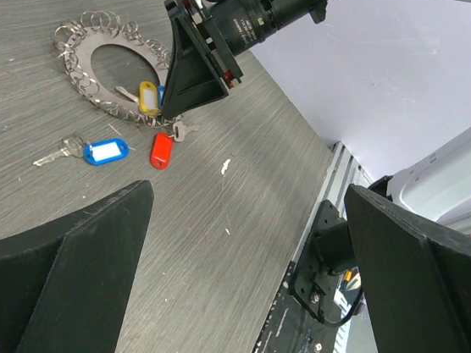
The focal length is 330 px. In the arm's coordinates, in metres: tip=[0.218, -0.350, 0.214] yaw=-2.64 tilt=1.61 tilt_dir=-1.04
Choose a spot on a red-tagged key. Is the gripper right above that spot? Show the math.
Red-tagged key: pixel (161, 153)
Going straight down, the gripper lands at: (86, 300)
Error right in the image ≈ 0.025 m
Error up in the image ≈ 0.162 m
Image right, in the arm's axes = (cos(yaw), sin(yaw)) = (cos(-2.64), sin(-2.64)) = (-0.877, -0.481)
Image up, in the arm's axes = (-sin(yaw), cos(yaw)) = (0.481, -0.877)
Move = error right * image right + error up * image up = 0.025 * (-0.877, -0.481) + 0.162 * (0.481, -0.877) = (0.056, -0.154) m
New position = tip + move = (0.218, -0.350) + (0.056, -0.154) = (0.274, -0.504) m
Distance to move = sqrt(0.056^2 + (-0.154)^2) = 0.164 m
Lined up (within 0.02 m)? 0.164 >= 0.02, so no
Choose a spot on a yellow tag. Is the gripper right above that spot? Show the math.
Yellow tag: pixel (147, 90)
Going straight down, the gripper lands at: (86, 300)
Error right in the image ≈ -0.013 m, after correcting for the viewing angle (in raw pixels, the point is right of the landing spot)
Error up in the image ≈ 0.238 m
Image right, in the arm's axes = (cos(yaw), sin(yaw)) = (cos(-2.64), sin(-2.64)) = (-0.877, -0.481)
Image up, in the arm's axes = (-sin(yaw), cos(yaw)) = (0.481, -0.877)
Move = error right * image right + error up * image up = -0.013 * (-0.877, -0.481) + 0.238 * (0.481, -0.877) = (0.126, -0.202) m
New position = tip + move = (0.218, -0.350) + (0.126, -0.202) = (0.344, -0.552) m
Distance to move = sqrt(0.126^2 + (-0.202)^2) = 0.238 m
Lined up (within 0.02 m)? 0.238 >= 0.02, so no
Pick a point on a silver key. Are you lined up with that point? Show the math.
Silver key: pixel (72, 145)
Going straight down, the gripper lands at: (86, 300)
Error right in the image ≈ -0.060 m
Error up in the image ≈ 0.126 m
Image right, in the arm's axes = (cos(yaw), sin(yaw)) = (cos(-2.64), sin(-2.64)) = (-0.877, -0.481)
Image up, in the arm's axes = (-sin(yaw), cos(yaw)) = (0.481, -0.877)
Move = error right * image right + error up * image up = -0.060 * (-0.877, -0.481) + 0.126 * (0.481, -0.877) = (0.113, -0.082) m
New position = tip + move = (0.218, -0.350) + (0.113, -0.082) = (0.331, -0.432) m
Distance to move = sqrt(0.113^2 + (-0.082)^2) = 0.140 m
Lined up (within 0.02 m)? 0.140 >= 0.02, so no
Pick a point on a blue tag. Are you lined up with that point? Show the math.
Blue tag: pixel (104, 151)
Going straight down, the gripper lands at: (86, 300)
Error right in the image ≈ -0.031 m, after correcting for the viewing angle (in raw pixels, the point is right of the landing spot)
Error up in the image ≈ 0.132 m
Image right, in the arm's axes = (cos(yaw), sin(yaw)) = (cos(-2.64), sin(-2.64)) = (-0.877, -0.481)
Image up, in the arm's axes = (-sin(yaw), cos(yaw)) = (0.481, -0.877)
Move = error right * image right + error up * image up = -0.031 * (-0.877, -0.481) + 0.132 * (0.481, -0.877) = (0.091, -0.101) m
New position = tip + move = (0.218, -0.350) + (0.091, -0.101) = (0.309, -0.451) m
Distance to move = sqrt(0.091^2 + (-0.101)^2) = 0.136 m
Lined up (within 0.02 m)? 0.136 >= 0.02, so no
